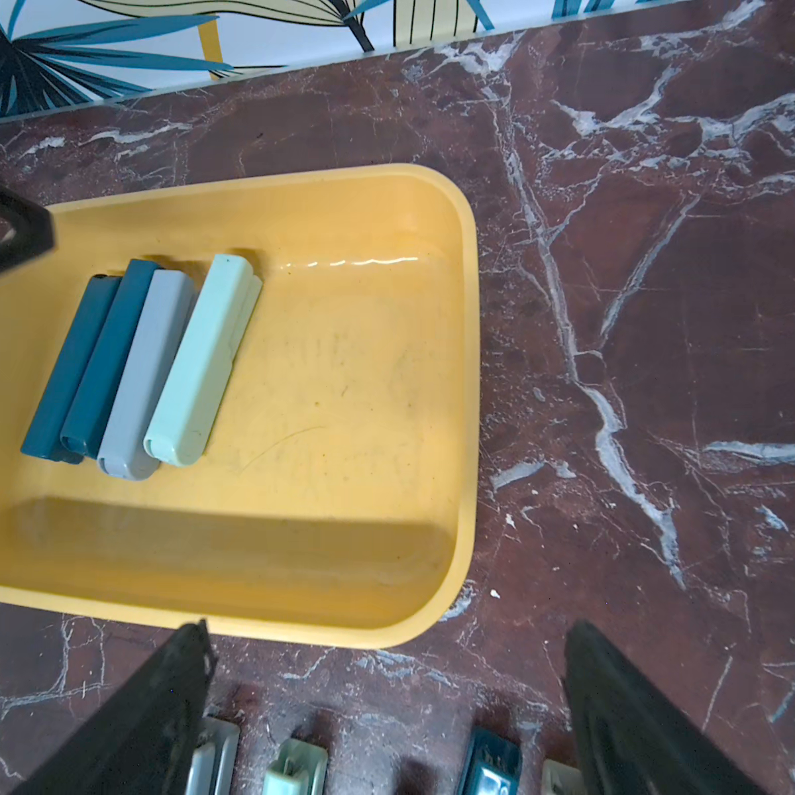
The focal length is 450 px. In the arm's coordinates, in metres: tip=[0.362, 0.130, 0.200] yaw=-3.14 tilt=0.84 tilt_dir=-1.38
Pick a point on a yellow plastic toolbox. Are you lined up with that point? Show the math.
Yellow plastic toolbox: pixel (307, 539)
Spot straight below the gripper: (435, 605)
Error right in the image: about -0.089 m
Error up in the image: about 0.030 m
Image right, in the arm's axes = (cos(yaw), sin(yaw)) = (cos(-3.14), sin(-3.14)) = (-1.000, -0.002)
Image up, in the arm's axes = (-sin(yaw), cos(yaw)) = (0.002, -1.000)
Move = error right * image right + error up * image up = -0.089 * (-1.000, -0.002) + 0.030 * (0.002, -1.000) = (0.089, -0.030) m
Goal = tip + move = (0.362, 0.130) + (0.089, -0.030) = (0.451, 0.100) m
Length of the move = sqrt(0.089^2 + (-0.030)^2) = 0.094 m
Lined up (within 0.02 m)? 0.094 >= 0.02, so no
